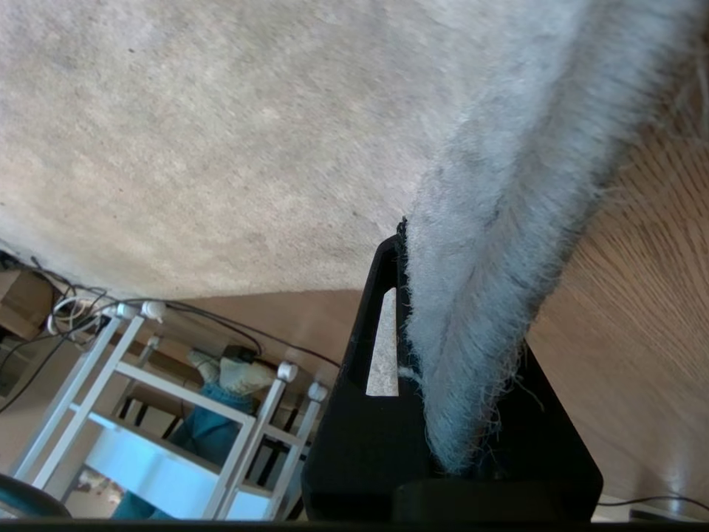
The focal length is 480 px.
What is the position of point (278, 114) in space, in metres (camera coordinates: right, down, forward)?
(-0.049, -0.099, 0.325)

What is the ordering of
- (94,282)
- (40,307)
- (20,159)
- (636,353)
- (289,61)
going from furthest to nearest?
(40,307) > (94,282) > (20,159) > (636,353) > (289,61)

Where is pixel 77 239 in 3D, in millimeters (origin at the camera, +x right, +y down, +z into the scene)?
(-468, -44, 852)

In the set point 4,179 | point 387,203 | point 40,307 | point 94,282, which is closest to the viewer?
point 387,203

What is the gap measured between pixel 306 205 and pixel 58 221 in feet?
1.830

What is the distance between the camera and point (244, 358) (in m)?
1.216

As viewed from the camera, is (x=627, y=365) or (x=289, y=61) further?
(x=627, y=365)

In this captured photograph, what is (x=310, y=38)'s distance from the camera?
0.257 meters

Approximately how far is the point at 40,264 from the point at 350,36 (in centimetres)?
123.3

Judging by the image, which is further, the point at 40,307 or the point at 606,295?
the point at 40,307

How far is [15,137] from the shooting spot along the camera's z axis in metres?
0.542

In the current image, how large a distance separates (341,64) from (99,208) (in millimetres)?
507

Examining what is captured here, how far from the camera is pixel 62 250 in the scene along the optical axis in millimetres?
967

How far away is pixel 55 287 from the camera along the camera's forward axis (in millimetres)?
1378

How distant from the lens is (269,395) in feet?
3.755

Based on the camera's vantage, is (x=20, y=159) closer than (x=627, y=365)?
No

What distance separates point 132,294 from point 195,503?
50.1cm

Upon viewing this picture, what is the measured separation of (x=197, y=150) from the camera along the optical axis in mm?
411

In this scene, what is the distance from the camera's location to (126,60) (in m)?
0.339

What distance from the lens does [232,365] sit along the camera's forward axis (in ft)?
4.316

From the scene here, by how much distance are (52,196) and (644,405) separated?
2.645 feet

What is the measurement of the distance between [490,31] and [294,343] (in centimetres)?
79.1

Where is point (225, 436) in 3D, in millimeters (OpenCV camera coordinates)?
(-358, 482, 1382)
